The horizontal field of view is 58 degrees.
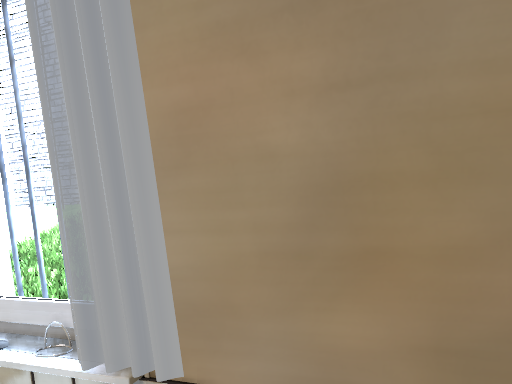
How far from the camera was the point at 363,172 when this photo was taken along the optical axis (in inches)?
34.03

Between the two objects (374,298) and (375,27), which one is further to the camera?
(374,298)

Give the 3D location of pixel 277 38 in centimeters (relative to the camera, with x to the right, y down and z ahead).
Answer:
(4.2, -30.0, 90.2)

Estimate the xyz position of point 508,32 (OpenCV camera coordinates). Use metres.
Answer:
(0.407, -0.257, 0.743)

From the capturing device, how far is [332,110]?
0.874 m

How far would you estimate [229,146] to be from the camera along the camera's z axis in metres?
0.973

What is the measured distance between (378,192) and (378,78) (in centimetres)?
20.8

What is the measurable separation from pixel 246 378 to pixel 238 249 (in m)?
0.292

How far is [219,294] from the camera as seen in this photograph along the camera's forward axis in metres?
1.027

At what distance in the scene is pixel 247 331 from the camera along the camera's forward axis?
1.009m

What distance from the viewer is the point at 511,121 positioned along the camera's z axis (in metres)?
0.756

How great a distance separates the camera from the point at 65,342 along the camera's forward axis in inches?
53.66

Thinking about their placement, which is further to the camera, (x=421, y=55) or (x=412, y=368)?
(x=412, y=368)

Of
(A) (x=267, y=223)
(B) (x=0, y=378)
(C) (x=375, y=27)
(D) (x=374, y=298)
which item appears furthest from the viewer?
(B) (x=0, y=378)

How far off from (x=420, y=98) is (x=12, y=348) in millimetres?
1304

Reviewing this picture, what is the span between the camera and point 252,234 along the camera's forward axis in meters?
0.975

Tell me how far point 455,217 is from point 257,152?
394mm

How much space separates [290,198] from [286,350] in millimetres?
325

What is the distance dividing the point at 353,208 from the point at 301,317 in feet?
0.839

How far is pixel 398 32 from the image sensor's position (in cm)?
81.0

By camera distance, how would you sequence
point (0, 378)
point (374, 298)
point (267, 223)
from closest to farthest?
point (374, 298), point (267, 223), point (0, 378)

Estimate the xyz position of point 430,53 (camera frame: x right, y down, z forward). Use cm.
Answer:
(30.0, -23.8, 79.3)

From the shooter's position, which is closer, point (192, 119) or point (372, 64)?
point (372, 64)
